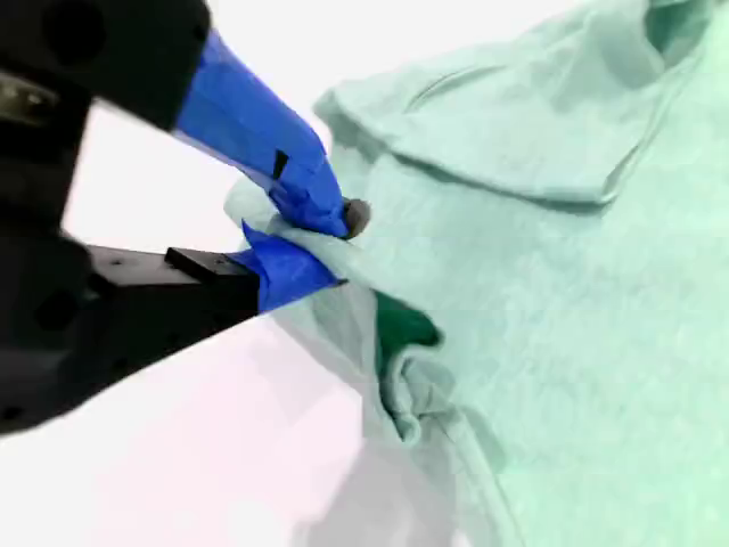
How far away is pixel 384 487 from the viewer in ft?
0.585

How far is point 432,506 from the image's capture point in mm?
165

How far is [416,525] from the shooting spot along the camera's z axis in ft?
0.540

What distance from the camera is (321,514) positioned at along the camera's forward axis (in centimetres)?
18.9
